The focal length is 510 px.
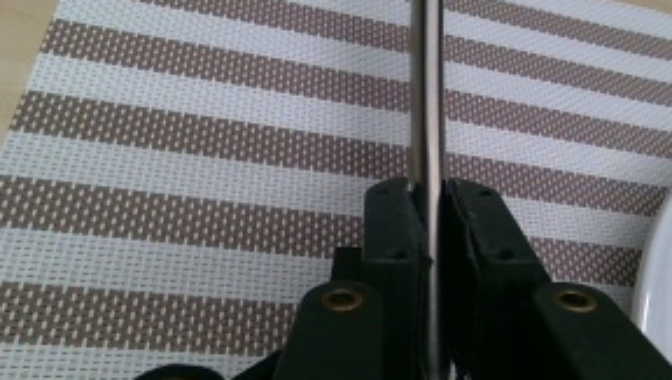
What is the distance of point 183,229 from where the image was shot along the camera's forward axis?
0.115m

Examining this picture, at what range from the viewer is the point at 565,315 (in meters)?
0.064

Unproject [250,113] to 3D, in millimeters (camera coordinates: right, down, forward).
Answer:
(-21, -20, 133)

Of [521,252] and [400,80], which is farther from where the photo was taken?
[400,80]

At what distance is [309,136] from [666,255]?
0.093 meters

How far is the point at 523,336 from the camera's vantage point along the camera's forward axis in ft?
0.243

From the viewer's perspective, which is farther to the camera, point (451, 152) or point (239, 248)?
point (451, 152)

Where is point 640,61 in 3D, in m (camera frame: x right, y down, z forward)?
(0.110, -0.047, 0.173)

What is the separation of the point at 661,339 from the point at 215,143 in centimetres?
11.3

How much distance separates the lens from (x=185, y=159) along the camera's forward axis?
12.3 cm

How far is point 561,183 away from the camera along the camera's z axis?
140 mm

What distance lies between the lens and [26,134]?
120 millimetres

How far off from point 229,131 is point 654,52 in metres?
0.156

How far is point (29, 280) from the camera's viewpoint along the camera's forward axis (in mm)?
105

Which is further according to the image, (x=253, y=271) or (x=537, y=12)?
(x=537, y=12)

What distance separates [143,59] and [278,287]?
0.069m

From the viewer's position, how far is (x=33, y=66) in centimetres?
12.8

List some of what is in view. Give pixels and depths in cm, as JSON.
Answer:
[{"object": "woven striped mat", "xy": [185, 152], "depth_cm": 12.4}]
